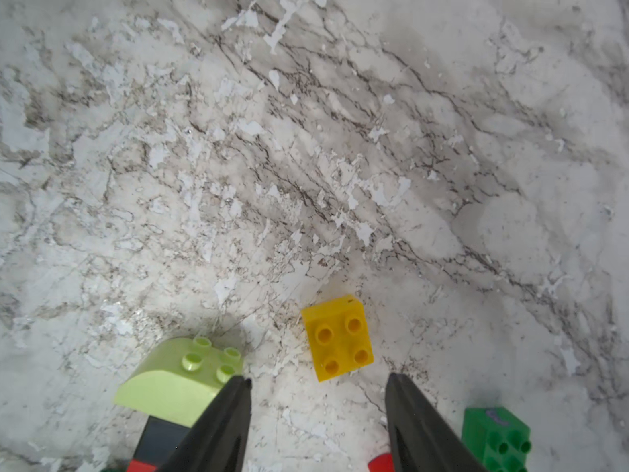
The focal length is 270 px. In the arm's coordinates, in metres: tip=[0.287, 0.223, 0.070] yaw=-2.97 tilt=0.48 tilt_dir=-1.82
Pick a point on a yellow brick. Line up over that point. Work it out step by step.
Yellow brick: pixel (335, 320)
Where the gripper would land: (291, 331)
Offset right in the picture ≈ 0.020 m
Offset up in the picture ≈ 0.011 m
Picture right, in the arm's axes = (cos(yaw), sin(yaw)) = (cos(-2.97), sin(-2.97)) = (-0.985, -0.171)
Picture up, in the arm's axes = (-sin(yaw), cos(yaw)) = (0.171, -0.985)
Move = offset right · picture right + offset up · picture up = 0.020 · (-0.985, -0.171) + 0.011 · (0.171, -0.985) = (-0.018, -0.014) m
New position = tip + move = (0.287, 0.223) + (-0.018, -0.014) = (0.269, 0.209) m
Length of the move = √((-0.018)² + (-0.014)²) = 0.023 m
Lined up already (within 0.02 m)? 0.023 ≥ 0.02, so no
